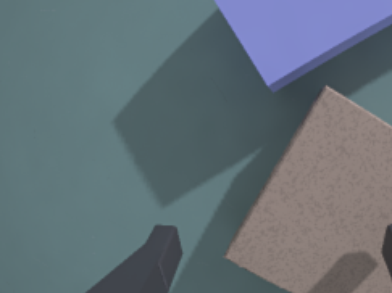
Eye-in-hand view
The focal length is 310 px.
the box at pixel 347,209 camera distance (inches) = 4
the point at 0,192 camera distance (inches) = 7
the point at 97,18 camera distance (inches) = 6
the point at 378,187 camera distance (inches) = 4
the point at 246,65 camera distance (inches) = 5
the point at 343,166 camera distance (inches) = 4
